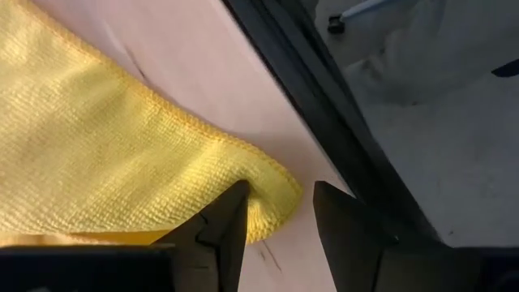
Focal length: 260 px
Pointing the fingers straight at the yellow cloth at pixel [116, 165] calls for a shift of 7.5 centimeters to the left and 0.8 centimeters up.
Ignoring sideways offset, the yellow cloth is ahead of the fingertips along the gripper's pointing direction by 1.1 centimeters.
